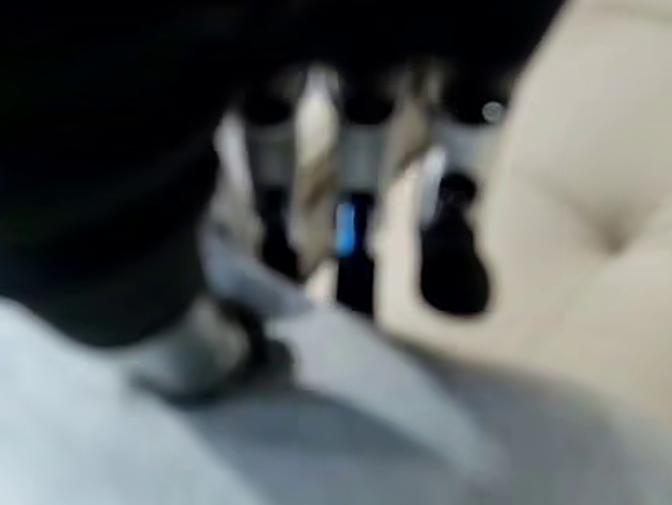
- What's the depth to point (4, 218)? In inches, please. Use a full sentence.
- The z-distance from the camera to point (4, 218) is 2.4 inches.
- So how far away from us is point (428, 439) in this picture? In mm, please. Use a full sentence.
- Looking through the camera, point (428, 439) is about 100 millimetres away.
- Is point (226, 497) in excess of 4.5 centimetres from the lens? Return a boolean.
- True
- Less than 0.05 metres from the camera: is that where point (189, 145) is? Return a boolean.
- False
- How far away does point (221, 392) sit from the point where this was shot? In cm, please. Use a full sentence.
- The distance between the lens and point (221, 392) is 11.2 centimetres.
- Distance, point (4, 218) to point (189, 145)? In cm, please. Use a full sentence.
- As the crow flies, point (4, 218) to point (189, 145) is 2.3 centimetres.
